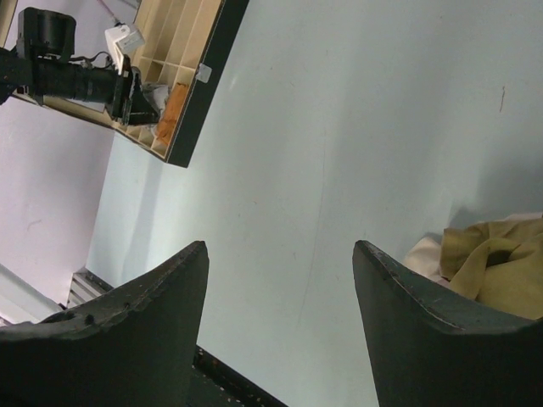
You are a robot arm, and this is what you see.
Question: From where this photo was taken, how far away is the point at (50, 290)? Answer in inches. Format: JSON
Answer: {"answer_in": 36.7}

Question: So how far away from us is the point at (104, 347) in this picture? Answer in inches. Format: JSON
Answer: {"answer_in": 2.4}

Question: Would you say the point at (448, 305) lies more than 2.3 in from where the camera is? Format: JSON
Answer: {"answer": true}

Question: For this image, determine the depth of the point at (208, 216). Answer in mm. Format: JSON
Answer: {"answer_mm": 624}

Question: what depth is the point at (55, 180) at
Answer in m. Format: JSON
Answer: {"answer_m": 0.899}

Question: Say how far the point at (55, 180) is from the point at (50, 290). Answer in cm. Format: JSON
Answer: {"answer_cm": 28.2}

